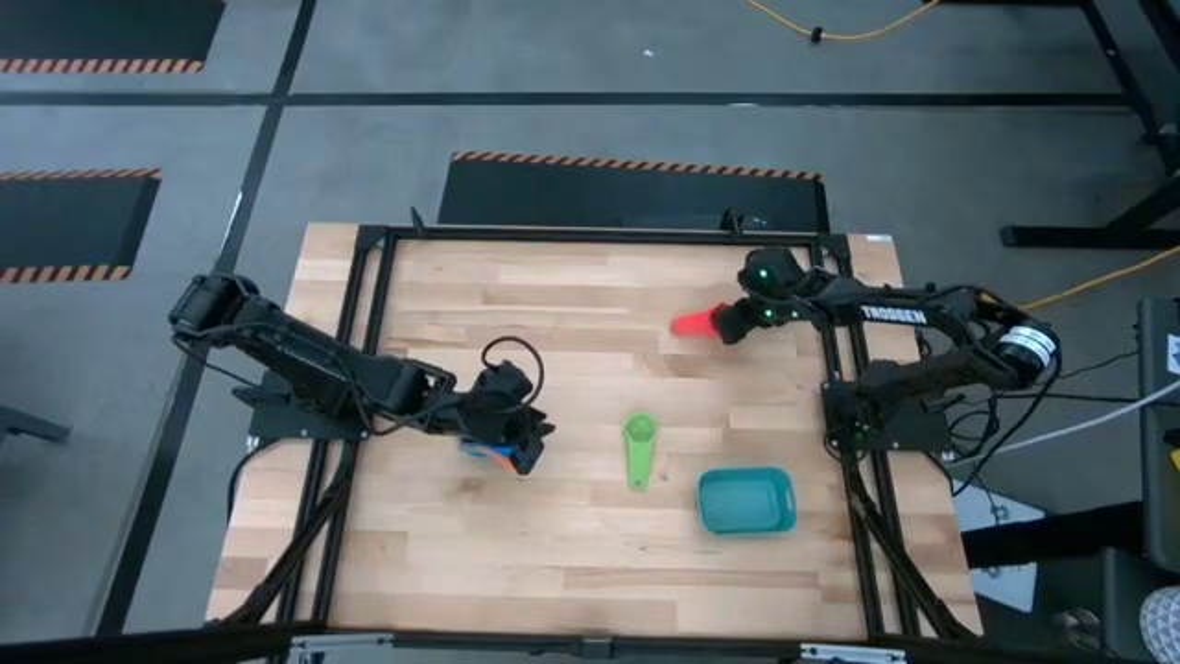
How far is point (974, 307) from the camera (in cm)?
71.5
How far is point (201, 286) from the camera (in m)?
0.695
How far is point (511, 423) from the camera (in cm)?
83.6
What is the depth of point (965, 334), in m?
0.699
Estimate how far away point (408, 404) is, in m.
0.729
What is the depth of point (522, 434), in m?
0.795
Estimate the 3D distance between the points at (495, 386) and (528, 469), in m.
0.123
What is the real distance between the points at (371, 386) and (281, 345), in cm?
11.0
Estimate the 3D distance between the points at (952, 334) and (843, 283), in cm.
17.9
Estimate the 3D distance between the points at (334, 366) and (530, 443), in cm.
26.2
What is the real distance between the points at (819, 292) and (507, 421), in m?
0.496
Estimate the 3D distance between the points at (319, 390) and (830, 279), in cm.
79.4
